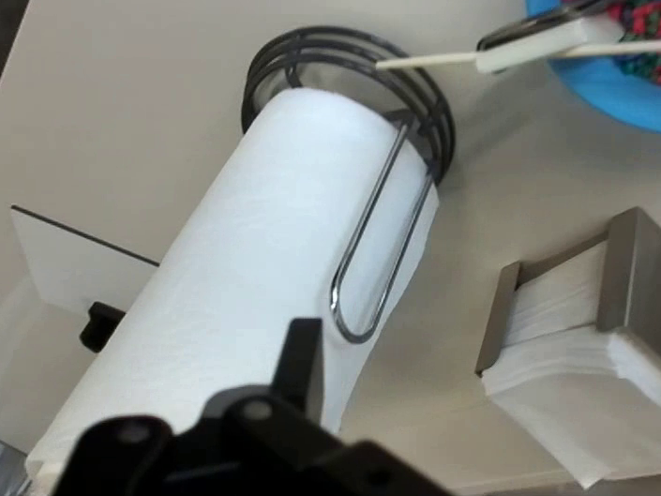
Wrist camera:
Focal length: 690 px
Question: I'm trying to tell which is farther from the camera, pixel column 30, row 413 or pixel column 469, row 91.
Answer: Pixel column 30, row 413

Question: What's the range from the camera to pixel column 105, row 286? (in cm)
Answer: 88.0 cm

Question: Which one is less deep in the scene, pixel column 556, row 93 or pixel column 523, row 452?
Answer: Pixel column 556, row 93

